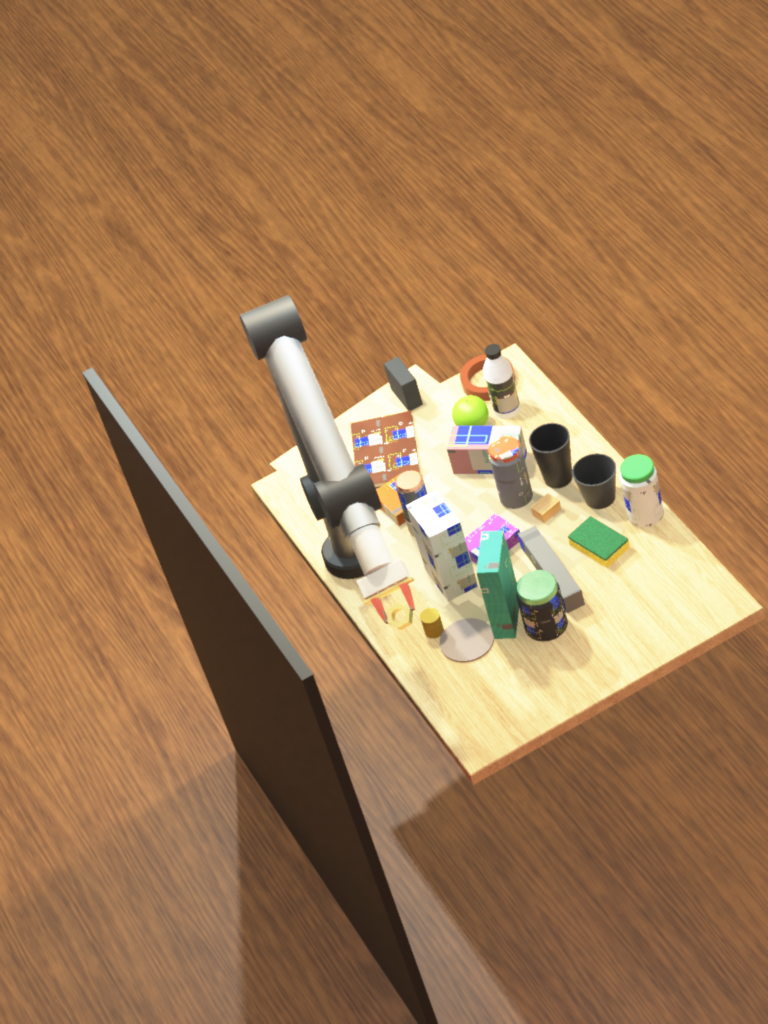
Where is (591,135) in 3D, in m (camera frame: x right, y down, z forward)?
(0.526, -0.954, 6.556)

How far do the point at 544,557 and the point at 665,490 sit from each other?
43.12 inches

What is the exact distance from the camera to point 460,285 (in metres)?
6.273

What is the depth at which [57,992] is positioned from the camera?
5.105m

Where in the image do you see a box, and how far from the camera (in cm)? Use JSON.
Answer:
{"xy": [442, 545], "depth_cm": 457.5}

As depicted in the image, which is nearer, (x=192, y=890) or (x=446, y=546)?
(x=446, y=546)

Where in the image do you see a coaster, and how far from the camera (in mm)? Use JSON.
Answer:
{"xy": [466, 640], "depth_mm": 4597}

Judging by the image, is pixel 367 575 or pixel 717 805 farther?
pixel 717 805

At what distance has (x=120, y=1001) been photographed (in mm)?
5060

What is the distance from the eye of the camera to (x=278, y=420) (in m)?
6.084

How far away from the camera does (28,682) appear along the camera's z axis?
5.683 m

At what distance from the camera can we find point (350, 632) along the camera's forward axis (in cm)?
558.7

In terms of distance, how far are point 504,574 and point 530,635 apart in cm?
13.1

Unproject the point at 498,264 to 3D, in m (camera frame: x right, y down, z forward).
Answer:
(0.279, -0.602, 6.296)

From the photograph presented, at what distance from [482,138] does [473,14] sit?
0.536 meters

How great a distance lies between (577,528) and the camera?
4695mm

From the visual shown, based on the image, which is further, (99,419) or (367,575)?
(99,419)

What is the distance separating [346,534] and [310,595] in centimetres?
128.0

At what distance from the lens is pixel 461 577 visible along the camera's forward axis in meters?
4.648
